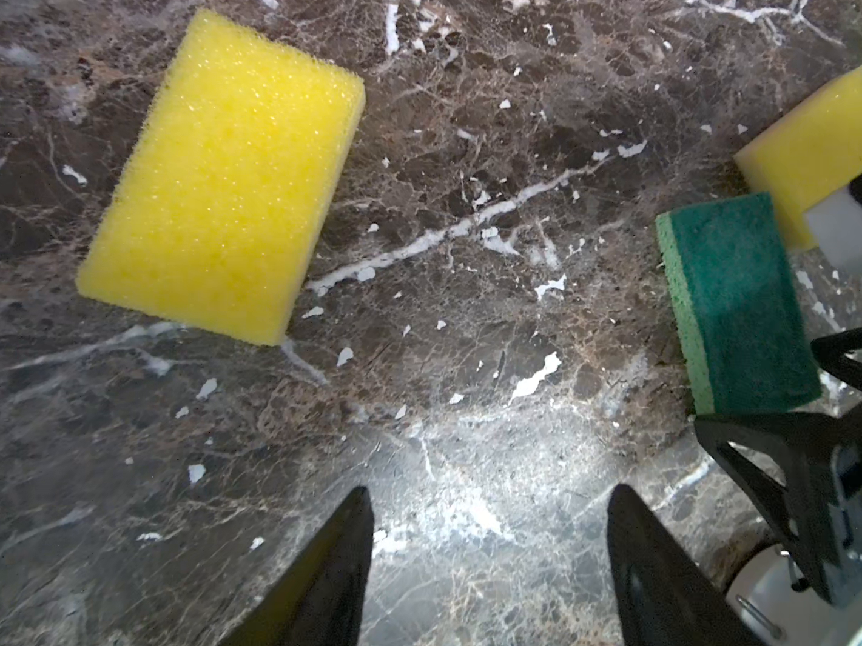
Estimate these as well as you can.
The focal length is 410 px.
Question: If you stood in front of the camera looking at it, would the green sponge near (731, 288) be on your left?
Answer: Yes

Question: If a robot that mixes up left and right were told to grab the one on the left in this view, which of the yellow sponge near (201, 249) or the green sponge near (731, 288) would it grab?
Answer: The green sponge

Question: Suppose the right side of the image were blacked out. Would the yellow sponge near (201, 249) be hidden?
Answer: No

